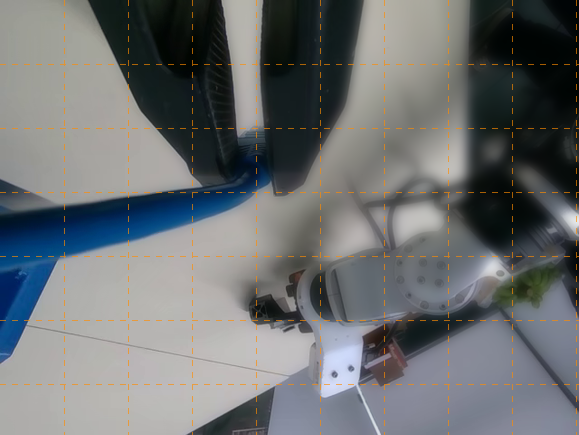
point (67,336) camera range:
11.9 inches
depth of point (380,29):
8.2 inches
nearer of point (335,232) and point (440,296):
point (440,296)
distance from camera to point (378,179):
12.5 inches
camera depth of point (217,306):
14.5 inches
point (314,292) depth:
12.3 inches
